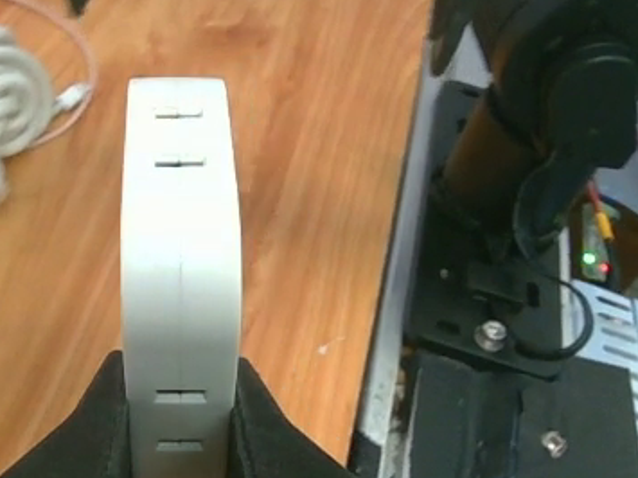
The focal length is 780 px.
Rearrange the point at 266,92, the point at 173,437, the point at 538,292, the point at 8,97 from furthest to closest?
the point at 266,92 → the point at 538,292 → the point at 8,97 → the point at 173,437

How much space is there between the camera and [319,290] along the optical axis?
1.170 ft

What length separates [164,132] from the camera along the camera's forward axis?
114mm

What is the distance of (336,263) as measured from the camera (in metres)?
0.371

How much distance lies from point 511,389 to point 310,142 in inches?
6.49

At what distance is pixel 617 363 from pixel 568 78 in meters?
0.142

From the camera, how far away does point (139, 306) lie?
101mm

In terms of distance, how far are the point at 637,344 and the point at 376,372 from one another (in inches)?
5.24

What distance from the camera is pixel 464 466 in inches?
12.52

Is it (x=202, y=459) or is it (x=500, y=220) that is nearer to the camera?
(x=202, y=459)

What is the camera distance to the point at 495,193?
37.6cm

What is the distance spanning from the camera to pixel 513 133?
14.01 inches

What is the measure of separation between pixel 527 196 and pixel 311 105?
136 mm

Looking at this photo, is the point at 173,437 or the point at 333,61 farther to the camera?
the point at 333,61

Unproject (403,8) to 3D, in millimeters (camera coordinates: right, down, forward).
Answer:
(54, -155, 544)

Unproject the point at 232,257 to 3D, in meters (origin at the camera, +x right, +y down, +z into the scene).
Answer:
(-0.012, 0.003, 0.102)

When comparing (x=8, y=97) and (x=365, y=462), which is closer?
(x=365, y=462)

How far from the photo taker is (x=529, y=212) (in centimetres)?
37.8

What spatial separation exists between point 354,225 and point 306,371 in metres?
0.092

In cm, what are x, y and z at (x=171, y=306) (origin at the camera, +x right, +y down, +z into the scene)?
(-2.0, 0.9, 10.2)

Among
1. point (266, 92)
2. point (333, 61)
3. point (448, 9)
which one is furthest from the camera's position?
point (333, 61)

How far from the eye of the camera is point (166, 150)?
111 mm

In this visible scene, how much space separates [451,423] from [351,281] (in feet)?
0.256
